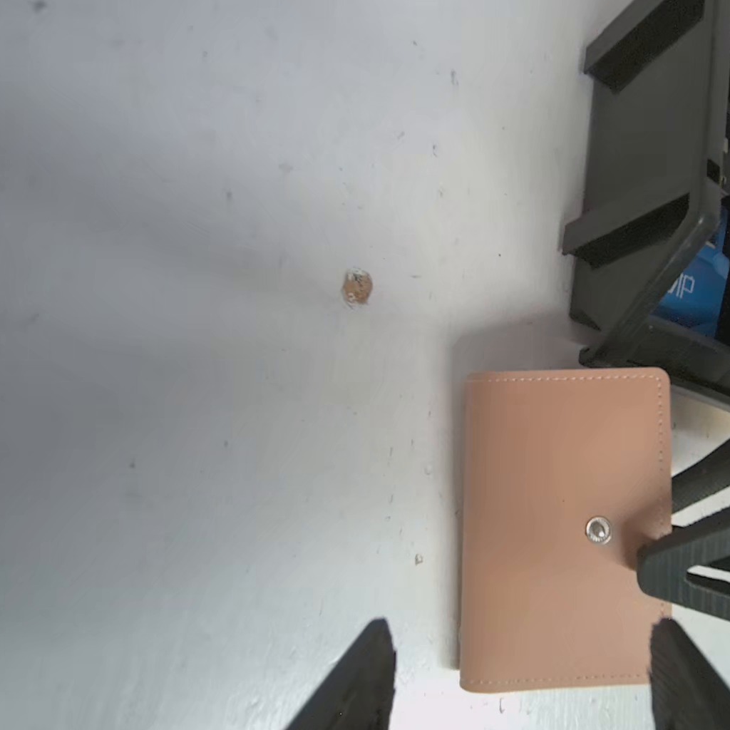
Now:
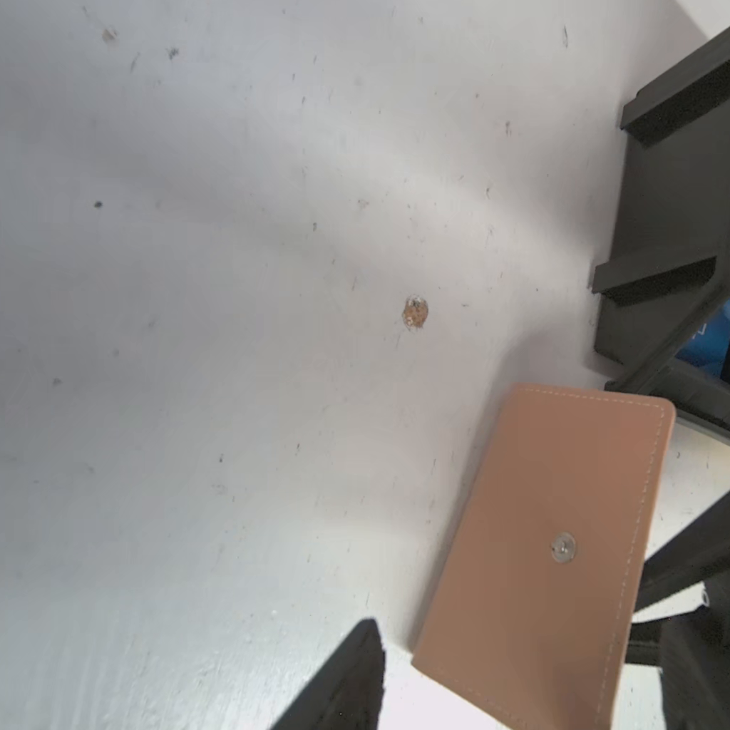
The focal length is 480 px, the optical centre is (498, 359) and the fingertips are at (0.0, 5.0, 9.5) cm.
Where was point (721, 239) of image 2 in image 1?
[695, 173]
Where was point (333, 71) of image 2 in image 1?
[240, 21]
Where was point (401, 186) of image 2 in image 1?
[331, 147]
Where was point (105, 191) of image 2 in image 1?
out of view
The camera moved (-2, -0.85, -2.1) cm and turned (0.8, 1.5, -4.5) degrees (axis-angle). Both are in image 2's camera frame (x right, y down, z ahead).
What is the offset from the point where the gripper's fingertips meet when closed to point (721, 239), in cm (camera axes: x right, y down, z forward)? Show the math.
In image 1: (695, 173)
Lens distortion: small
Without the rotation = (695, 173) rotated by (-0.8, -1.5, 4.5) degrees = (693, 198)
Parallax in y = 198 - 239 = -41 px
Pixels from centre = 198 - 359 = -161 px
Depth = (focal length * move down - pixels from centre * move ahead) / parallax = (480 * (-0.85) - (-161) * (-2.1)) / (-41) = (-408 - 338.1) / (-41) = -746.1 / (-41) = 18.2 cm
Right of the camera: about 8.4 cm
Down from the camera: about -4.3 cm
From the fingertips = (right, down, depth) - fingertips = (8.4, -4.3, 18.2) - (0.0, 5.0, 9.5) = (8.4, -9.3, 8.7) cm
Between the fingers? no
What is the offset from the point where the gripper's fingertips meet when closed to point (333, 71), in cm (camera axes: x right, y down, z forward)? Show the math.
In image 1: (240, 21)
Lens distortion: small
Without the rotation = (240, 21) rotated by (-0.8, -1.5, 4.5) degrees = (254, 7)
Parallax in x = 254 - 333 = -79 px
Pixels from centre = 254 - 498 = -244 px
Depth = (focal length * move right - pixels from centre * move ahead) / parallax = (480 * (-2) - (-244) * (-2.1)) / (-79) = (-960 - 512.4) / (-79) = -1472.4 / (-79) = 18.6 cm
Right of the camera: about -6.4 cm
Down from the camera: about -10.5 cm
From the fingertips = (right, down, depth) - fingertips = (-6.4, -10.5, 18.6) - (0.0, 5.0, 9.5) = (-6.4, -15.5, 9.1) cm
Between the fingers? no
